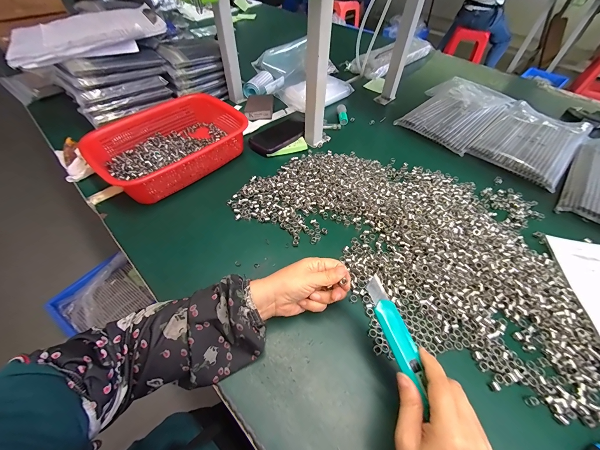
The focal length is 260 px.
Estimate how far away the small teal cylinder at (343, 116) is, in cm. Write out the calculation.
Edges: (340, 104), (344, 125)
True span ≈ 5.7 cm
Span in pixels = √((344 - 340)² + (125 - 104)²) = 21 px
Distance = focal length × true span / span in pixels = 260 × 5.7 / 21 = 70.6 cm
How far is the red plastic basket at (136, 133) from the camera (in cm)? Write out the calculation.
Edges: (99, 176), (245, 117)
True span ≈ 32.9 cm
Span in pixels = √((245 - 99)² + (176 - 117)²) = 157 px
Distance = focal length × true span / span in pixels = 260 × 32.9 / 157 = 54.5 cm
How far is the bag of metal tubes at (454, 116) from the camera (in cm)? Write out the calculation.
Edges: (393, 123), (515, 100)
True span ≈ 33.7 cm
Span in pixels = √((515 - 393)² + (123 - 100)²) = 124 px
Distance = focal length × true span / span in pixels = 260 × 33.7 / 124 = 70.7 cm
